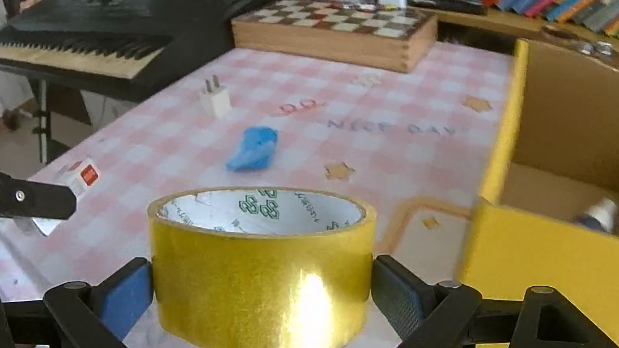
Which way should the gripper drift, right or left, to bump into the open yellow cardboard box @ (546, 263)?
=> Right
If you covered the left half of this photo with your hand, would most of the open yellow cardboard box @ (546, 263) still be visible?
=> Yes
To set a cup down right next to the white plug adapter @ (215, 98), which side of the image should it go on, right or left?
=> Left
